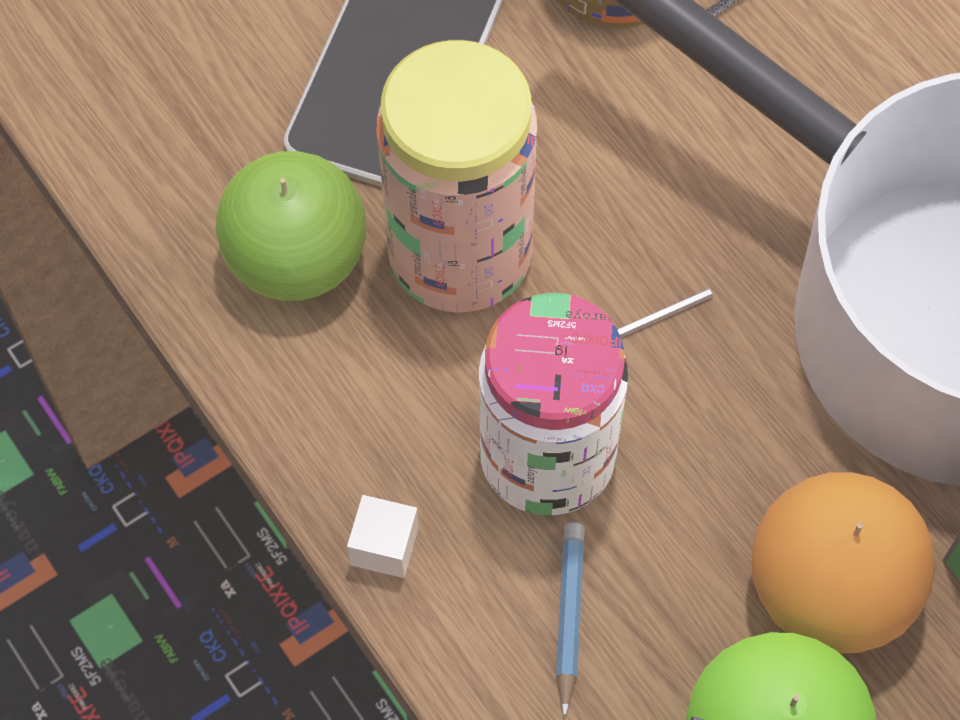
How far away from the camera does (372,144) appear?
39.73 inches

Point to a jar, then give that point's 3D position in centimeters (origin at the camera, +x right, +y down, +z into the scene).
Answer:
(551,403), at (3.0, 1.8, 83.4)

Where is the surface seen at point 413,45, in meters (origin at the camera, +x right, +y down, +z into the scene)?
(-0.034, -0.161, 1.034)

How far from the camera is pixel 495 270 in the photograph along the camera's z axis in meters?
0.942

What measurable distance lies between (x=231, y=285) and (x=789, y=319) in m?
0.271

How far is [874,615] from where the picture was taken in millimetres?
851

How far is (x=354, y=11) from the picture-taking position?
1.043 m

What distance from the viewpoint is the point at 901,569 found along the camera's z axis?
852 mm

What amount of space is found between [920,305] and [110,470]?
1.071 m

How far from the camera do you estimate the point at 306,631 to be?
71.42 inches

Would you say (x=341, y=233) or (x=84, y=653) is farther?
(x=84, y=653)

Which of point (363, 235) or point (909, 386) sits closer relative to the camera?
point (909, 386)

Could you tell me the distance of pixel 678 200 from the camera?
1004 mm

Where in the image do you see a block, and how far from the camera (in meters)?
(383, 536), 0.903 meters

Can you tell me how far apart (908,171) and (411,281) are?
25.0cm

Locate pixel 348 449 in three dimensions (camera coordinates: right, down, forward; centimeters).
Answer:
(-6.2, 4.2, 94.8)

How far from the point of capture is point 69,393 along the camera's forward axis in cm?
174.5

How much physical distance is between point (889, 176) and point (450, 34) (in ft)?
0.768

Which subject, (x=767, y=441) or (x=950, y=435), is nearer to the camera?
(x=950, y=435)
